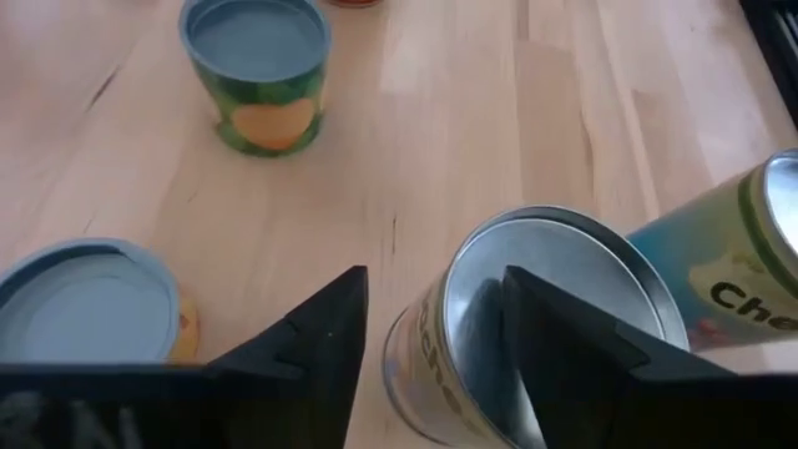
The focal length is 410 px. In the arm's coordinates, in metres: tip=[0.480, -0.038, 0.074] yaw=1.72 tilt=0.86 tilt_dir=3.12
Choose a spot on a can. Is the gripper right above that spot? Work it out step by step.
Can: at (458, 397)
Where the gripper would land: (439, 292)
Gap right in the image ≈ 0.004 m
Gap up in the image ≈ -0.026 m
Image right, in the arm's axes = (cos(yaw), sin(yaw)) = (cos(1.72), sin(1.72)) = (-0.149, 0.989)
Image up, in the arm's axes = (-sin(yaw), cos(yaw)) = (-0.989, -0.149)
Move = gap right · image right + gap up · image up = 0.004 · (-0.149, 0.989) + (-0.026) · (-0.989, -0.149) = (0.025, 0.008) m
Target = tip + move = (0.480, -0.038) + (0.025, 0.008) = (0.505, -0.030) m
Distance to move = √(0.025² + 0.008²) = 0.026 m
Lined up (within 0.02 m)? 0.026 ≥ 0.02, so no
